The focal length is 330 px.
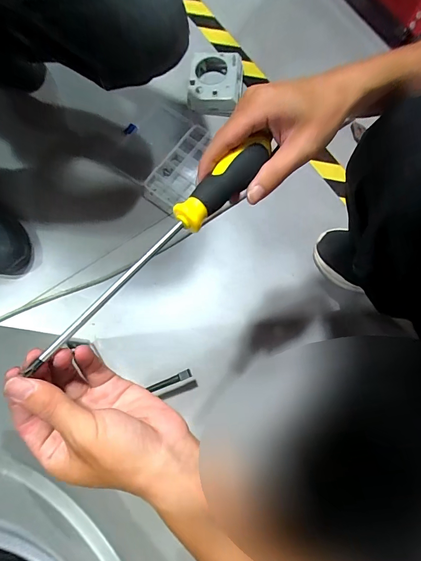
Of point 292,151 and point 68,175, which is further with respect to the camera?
point 68,175

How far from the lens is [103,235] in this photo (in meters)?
0.635

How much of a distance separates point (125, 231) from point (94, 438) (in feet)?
1.605

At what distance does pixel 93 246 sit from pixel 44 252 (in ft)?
0.302

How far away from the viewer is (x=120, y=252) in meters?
0.631

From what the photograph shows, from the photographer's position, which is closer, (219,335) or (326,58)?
(219,335)

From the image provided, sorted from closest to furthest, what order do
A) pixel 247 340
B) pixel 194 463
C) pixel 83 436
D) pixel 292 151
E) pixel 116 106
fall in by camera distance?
pixel 83 436 → pixel 194 463 → pixel 292 151 → pixel 247 340 → pixel 116 106

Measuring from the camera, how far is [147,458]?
0.211m

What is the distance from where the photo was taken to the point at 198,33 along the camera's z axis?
0.693 metres

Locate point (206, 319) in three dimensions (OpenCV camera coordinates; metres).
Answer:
(-0.008, 0.073, 0.614)

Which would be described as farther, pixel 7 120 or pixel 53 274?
pixel 7 120

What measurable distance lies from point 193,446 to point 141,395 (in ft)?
0.180

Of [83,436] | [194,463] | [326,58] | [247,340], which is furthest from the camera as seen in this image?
[326,58]

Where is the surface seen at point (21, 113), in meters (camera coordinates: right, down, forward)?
(-0.385, -0.340, 0.674)

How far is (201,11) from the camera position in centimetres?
73.4

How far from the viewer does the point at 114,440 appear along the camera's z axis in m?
0.208

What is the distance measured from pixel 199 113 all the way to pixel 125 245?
0.311 metres

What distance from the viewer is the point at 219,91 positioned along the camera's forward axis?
2.157 feet

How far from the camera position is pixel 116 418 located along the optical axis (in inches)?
8.45

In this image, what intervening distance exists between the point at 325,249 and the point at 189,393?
1.141 ft

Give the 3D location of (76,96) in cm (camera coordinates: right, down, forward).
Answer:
(-28.1, -38.6, 69.4)

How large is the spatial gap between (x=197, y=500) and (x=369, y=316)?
0.491m

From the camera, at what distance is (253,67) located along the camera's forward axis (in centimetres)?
73.0
